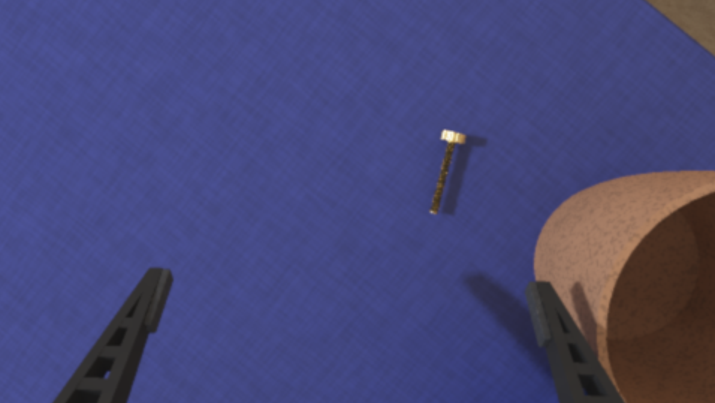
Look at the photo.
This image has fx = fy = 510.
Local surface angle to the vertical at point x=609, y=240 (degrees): 0
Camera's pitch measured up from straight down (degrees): 6
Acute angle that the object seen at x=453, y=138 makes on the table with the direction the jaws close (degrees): 78
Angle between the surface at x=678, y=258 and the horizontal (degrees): 0
